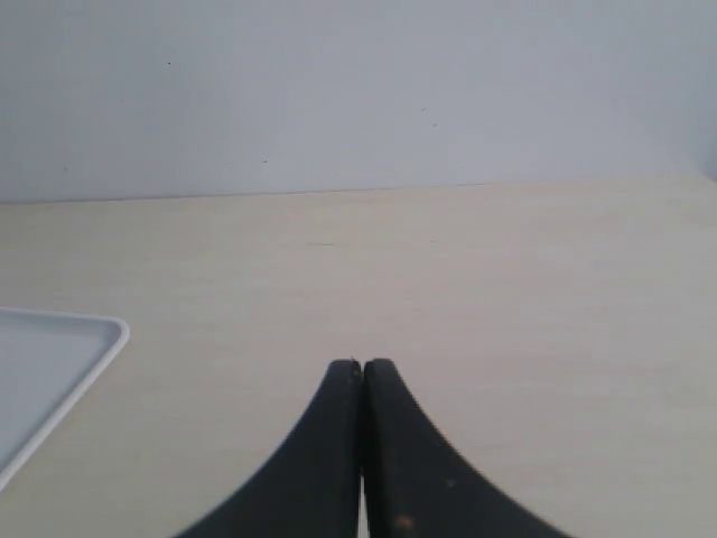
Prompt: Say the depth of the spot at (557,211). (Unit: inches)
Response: about 25 in

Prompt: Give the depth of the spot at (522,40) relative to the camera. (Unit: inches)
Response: about 24 in

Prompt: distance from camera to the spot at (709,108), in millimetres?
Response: about 661 mm

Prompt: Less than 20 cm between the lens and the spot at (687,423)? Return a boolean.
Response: false

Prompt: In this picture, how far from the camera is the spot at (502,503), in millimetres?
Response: about 68 mm

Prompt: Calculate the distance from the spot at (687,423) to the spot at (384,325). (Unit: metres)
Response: about 0.22 m

